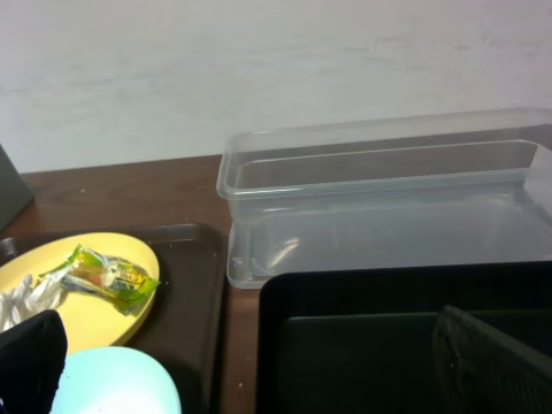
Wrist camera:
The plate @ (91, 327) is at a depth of 30.5 centimeters.
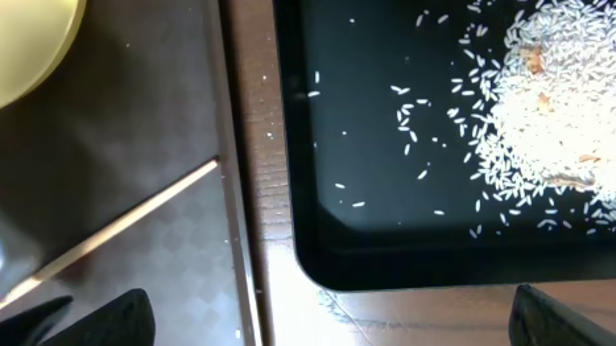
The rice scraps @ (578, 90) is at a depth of 23.4 centimeters.
